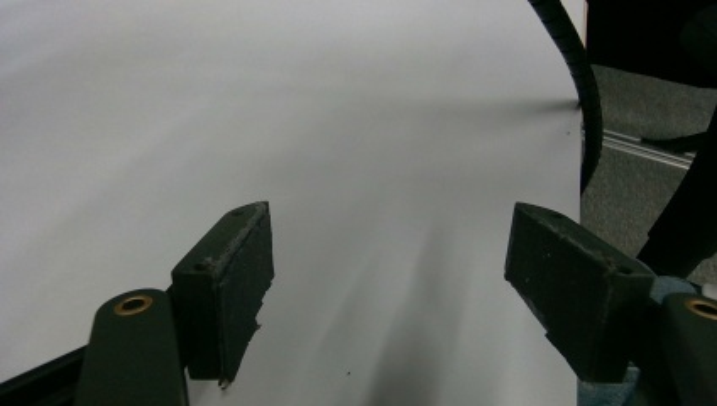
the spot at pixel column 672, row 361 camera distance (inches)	2
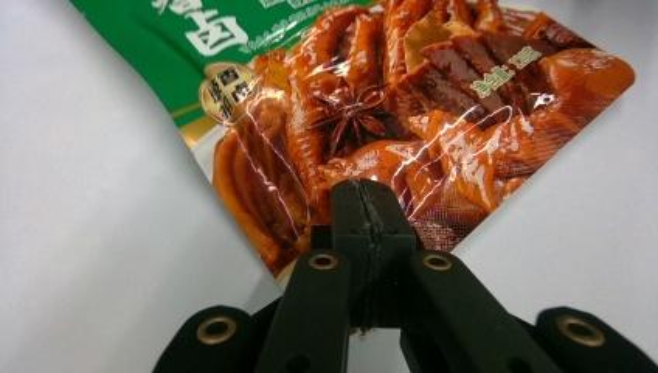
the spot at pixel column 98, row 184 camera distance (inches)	5
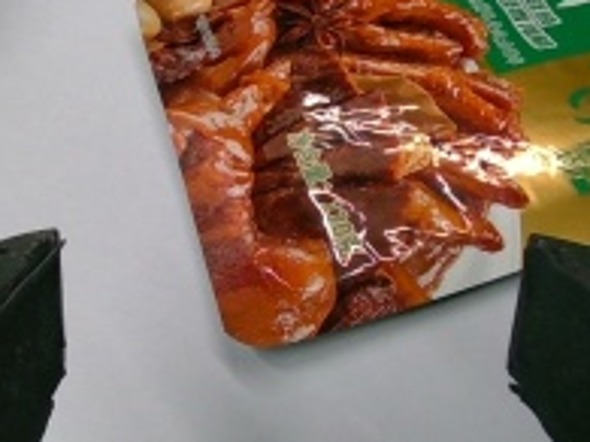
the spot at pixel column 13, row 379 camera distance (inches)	3
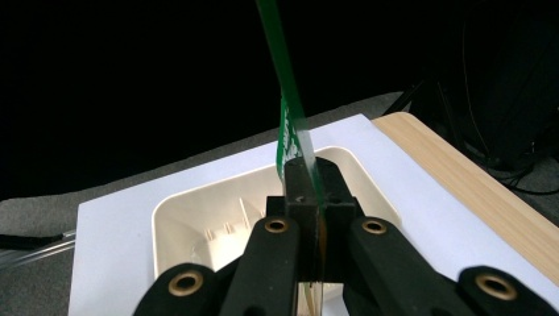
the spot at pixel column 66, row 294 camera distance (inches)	40
